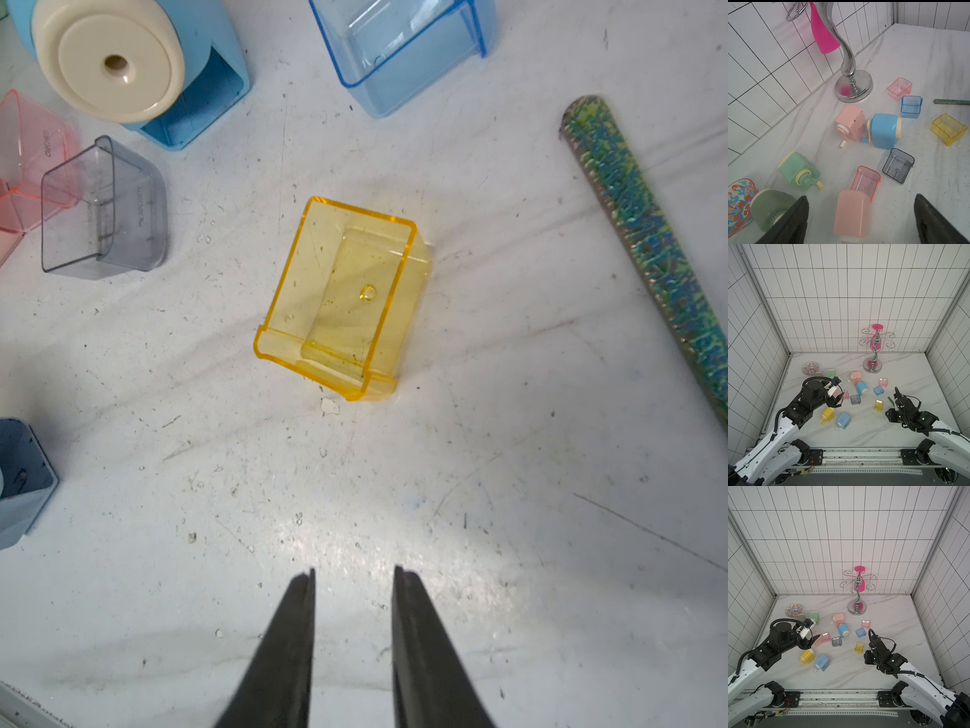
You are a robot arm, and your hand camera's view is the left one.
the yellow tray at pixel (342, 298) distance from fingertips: 11.2 cm.
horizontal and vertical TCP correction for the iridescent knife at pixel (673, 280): Right: 9.9 cm, up: 5.1 cm.
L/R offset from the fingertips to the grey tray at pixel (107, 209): Left: 12.3 cm.
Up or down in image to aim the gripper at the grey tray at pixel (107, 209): Up.
